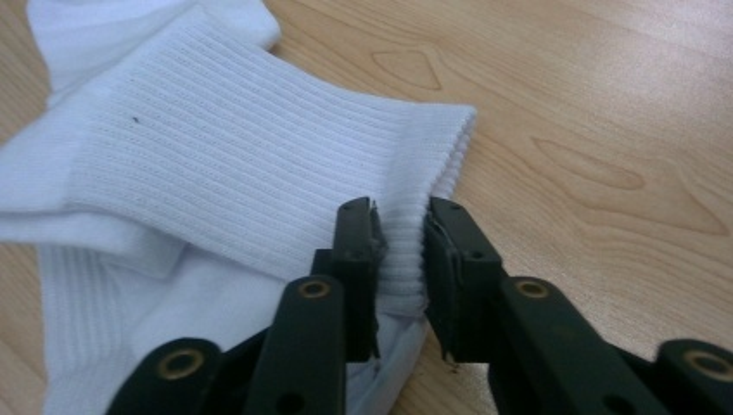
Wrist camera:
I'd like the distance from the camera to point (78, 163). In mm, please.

102

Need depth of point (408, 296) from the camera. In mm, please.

86

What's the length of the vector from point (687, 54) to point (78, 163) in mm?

204

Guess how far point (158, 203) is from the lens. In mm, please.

92

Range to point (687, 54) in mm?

137

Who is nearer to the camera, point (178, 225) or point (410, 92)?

point (178, 225)

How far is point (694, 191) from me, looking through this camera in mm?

118

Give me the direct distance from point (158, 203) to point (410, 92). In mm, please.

92

